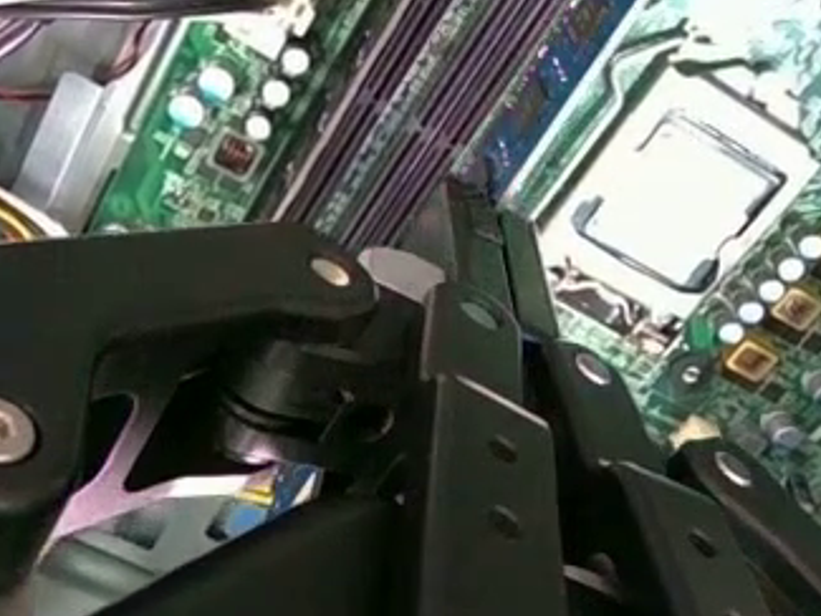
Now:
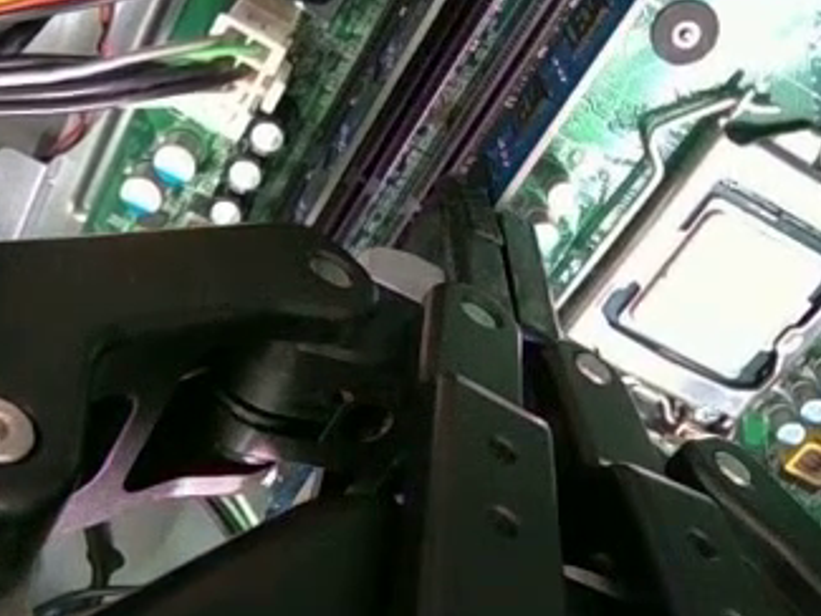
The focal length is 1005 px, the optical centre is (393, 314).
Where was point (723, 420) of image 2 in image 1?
[674, 322]
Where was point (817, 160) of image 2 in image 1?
[750, 92]
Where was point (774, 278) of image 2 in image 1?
[715, 193]
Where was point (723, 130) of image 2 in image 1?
[673, 65]
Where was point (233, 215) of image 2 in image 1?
[262, 138]
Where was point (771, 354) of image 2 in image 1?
[714, 262]
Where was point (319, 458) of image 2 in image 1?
on the gripper
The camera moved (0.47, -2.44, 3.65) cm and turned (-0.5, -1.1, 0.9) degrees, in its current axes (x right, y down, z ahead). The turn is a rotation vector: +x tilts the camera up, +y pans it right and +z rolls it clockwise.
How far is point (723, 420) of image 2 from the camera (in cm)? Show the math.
Match in image 1: (674, 322)
Lens distortion: small
Corrected for the turn = (674, 322) rotated by (0.5, 1.1, -0.9) degrees = (695, 309)
Parallax in y = 309 - 420 = -111 px
Pixels from centre = 309 - 314 = -5 px
Depth = (focal length × move down - pixels from centre × move ahead) / parallax = (1005 × (-2.44) - (-5) × 3.65) / (-111) = (-2452.2 - (-18.25)) / (-111) = -2433.95 / (-111) = 21.9 cm
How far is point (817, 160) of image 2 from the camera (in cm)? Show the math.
Match in image 1: (750, 92)
Lens distortion: small
Corrected for the turn = (750, 92) rotated by (0.5, 1.1, -0.9) degrees = (769, 75)
Parallax in y = 75 - 160 = -85 px
Pixels from centre = 75 - 314 = -239 px
Depth = (focal length × move down - pixels from centre × move ahead) / parallax = (1005 × (-2.44) - (-239) × 3.65) / (-85) = (-2452.2 - (-872.35)) / (-85) = -1579.85 / (-85) = 18.6 cm
